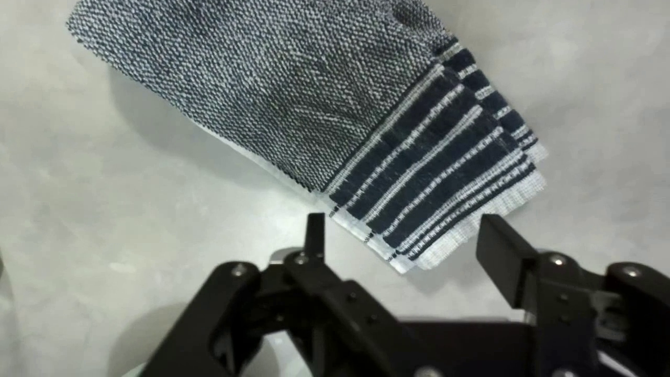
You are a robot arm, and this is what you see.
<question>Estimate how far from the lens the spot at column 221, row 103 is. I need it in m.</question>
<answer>Around 0.274 m</answer>
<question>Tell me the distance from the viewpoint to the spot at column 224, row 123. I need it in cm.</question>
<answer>Around 28.1 cm</answer>
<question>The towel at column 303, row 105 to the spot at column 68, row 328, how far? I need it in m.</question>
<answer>Around 0.295 m</answer>
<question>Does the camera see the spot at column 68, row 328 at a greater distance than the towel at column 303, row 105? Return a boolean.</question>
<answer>True</answer>
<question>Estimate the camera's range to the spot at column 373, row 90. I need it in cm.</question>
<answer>Around 27.5 cm</answer>
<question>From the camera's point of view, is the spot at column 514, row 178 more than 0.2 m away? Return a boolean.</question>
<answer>True</answer>
